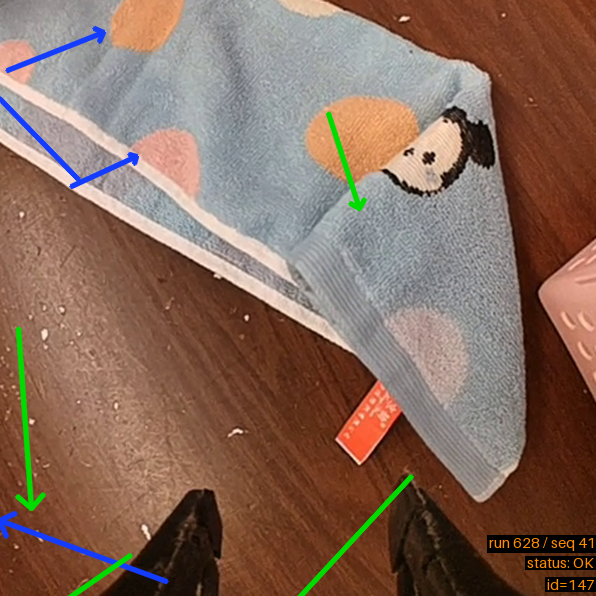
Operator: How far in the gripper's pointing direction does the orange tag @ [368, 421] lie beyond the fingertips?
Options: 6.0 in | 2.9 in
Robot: 2.9 in
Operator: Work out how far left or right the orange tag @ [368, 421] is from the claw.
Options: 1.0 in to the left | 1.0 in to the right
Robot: 1.0 in to the right
